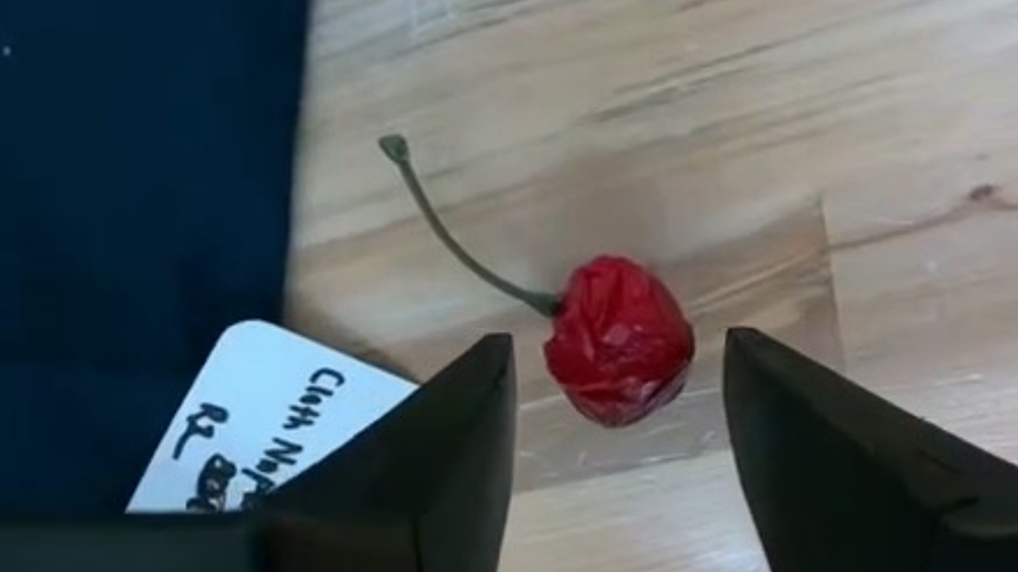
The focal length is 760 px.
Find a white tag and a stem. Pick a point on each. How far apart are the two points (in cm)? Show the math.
White tag: at (284, 398), depth ~ 11.8 cm
Stem: at (396, 147), depth ~ 10.5 cm
Difference across the image ~ 4.3 cm
Depth difference = 11.8 - 10.5 = 1.3 cm
Total distance = sqrt(difference across the image**2 + depth difference**2) = sqrt(4.3**2 + 1.3**2) = 4.5 cm
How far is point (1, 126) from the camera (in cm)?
10.3
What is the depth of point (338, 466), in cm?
6.7
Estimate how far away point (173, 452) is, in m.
0.117
